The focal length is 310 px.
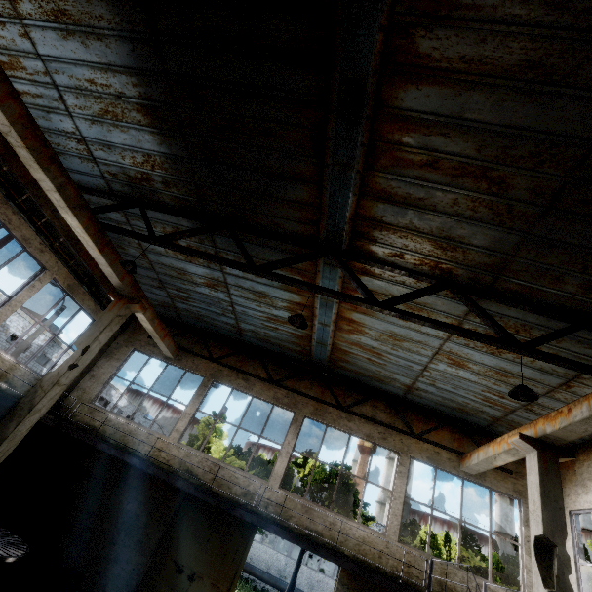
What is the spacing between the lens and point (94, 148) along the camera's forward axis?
26.7 feet

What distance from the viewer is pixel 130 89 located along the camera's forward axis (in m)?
6.47

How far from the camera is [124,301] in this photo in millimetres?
10083

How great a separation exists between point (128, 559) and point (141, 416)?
55.1 meters

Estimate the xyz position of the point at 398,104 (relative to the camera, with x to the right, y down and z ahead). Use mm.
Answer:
(1646, -3072, 4967)

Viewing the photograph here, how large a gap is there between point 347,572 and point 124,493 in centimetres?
767

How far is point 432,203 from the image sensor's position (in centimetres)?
597

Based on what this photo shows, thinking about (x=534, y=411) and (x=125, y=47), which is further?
(x=534, y=411)

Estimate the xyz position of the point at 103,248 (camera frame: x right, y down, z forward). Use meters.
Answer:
(-5.26, -1.32, 8.63)

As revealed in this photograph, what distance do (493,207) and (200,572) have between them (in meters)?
12.7

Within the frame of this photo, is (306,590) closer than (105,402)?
Yes

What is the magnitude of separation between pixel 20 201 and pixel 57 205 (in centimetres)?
282

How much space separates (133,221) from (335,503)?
78.3ft

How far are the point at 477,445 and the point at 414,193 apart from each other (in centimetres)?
1030

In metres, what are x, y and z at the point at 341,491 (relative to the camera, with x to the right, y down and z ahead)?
(3.49, 14.76, 23.69)

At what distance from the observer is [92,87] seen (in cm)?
676

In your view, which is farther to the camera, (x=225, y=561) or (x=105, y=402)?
(x=105, y=402)

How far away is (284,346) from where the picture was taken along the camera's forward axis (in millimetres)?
13130

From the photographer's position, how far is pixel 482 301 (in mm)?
7292

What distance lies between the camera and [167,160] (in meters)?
7.59

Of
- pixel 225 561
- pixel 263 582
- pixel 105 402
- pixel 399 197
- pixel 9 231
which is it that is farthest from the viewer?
pixel 105 402

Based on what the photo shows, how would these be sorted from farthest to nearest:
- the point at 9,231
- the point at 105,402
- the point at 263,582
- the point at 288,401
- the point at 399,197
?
the point at 105,402 → the point at 263,582 → the point at 288,401 → the point at 9,231 → the point at 399,197

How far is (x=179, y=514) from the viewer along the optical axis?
10608 millimetres
